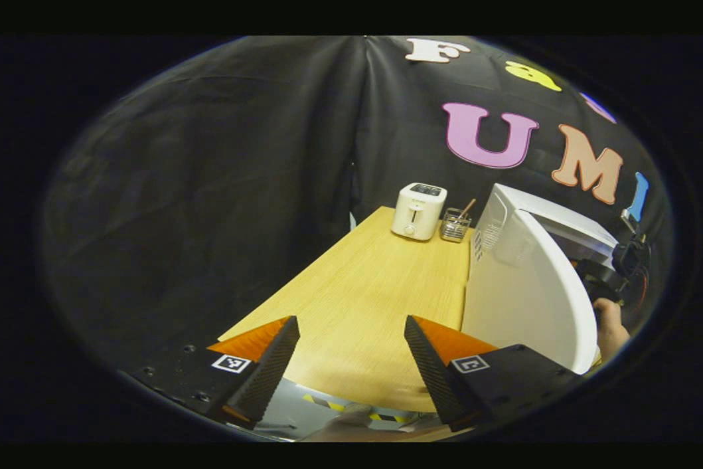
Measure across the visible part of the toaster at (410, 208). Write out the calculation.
True span ≈ 12.9 cm
Endpoints: (395, 204), (439, 217)
Span in pixels = sqrt((439 - 395)^2 + (217 - 204)^2) = 46 px
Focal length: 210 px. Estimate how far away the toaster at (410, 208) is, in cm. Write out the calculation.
Distance = focal length * true span / span in pixels = 210 * 12.9 / 46 = 58.9 cm
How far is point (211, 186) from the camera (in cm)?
37.8
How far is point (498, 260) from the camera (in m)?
0.307
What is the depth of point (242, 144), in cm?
39.9
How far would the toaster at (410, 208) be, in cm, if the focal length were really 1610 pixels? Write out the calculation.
Distance = focal length * true span / span in pixels = 1610 * 12.9 / 46 = 451.5 cm
